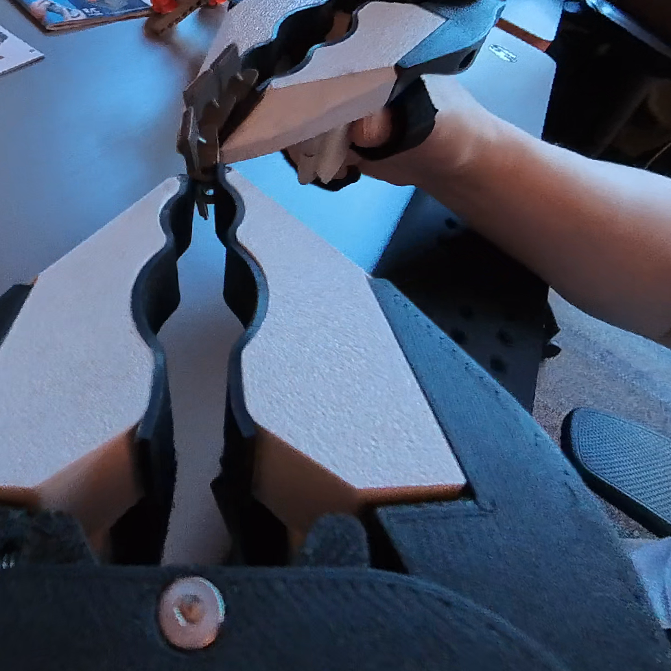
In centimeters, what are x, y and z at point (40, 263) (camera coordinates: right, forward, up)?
(-14.4, 24.4, 3.5)

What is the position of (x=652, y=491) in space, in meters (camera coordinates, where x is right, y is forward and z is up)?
(0.222, 0.509, -0.102)

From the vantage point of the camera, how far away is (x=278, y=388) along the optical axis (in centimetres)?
7.9

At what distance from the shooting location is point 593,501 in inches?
3.01

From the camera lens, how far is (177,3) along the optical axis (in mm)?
394

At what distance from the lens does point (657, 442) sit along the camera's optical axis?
547mm

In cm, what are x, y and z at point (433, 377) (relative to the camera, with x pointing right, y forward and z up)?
(1.2, 8.6, -0.4)

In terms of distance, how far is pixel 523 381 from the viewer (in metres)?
0.326

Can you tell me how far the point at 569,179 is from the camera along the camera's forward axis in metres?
0.343

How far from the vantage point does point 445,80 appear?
0.282 m

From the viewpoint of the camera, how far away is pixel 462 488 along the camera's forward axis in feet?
0.243

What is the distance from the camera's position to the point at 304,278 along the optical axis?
0.097m
